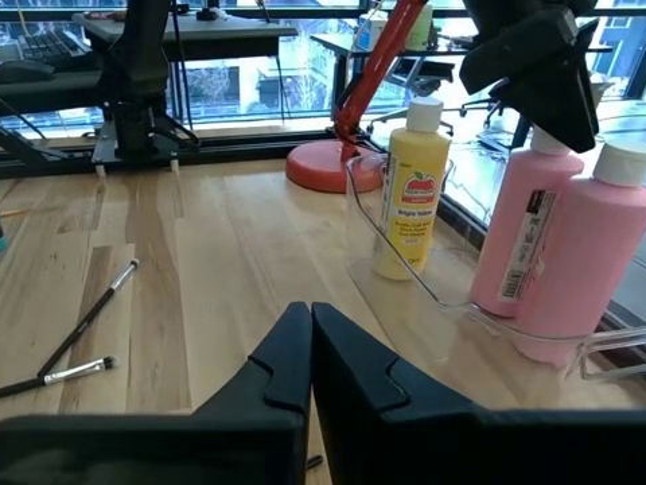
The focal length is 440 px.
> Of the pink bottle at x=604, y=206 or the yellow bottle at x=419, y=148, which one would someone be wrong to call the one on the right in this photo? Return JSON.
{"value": "the yellow bottle"}
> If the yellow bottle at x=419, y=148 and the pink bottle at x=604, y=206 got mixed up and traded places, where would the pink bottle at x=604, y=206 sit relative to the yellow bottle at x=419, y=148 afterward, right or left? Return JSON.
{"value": "left"}
